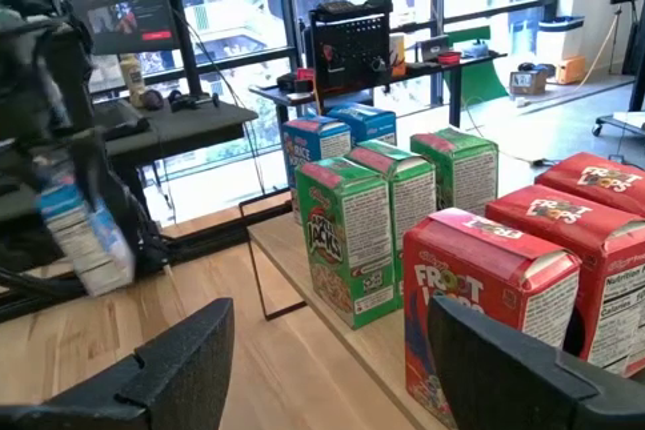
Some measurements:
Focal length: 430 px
[INFO] est. distance the red box at pixel (596,179) to the blue cereal box at pixel (317,137) (centimeters): 25.0
[INFO] longest side of the green box at pixel (344,201) (centimeters): 13.7
[INFO] the red box at pixel (596,179) range from camera (centimeters): 24.4
[INFO] estimated depth of the green box at pixel (344,201) (centimeters): 30.0
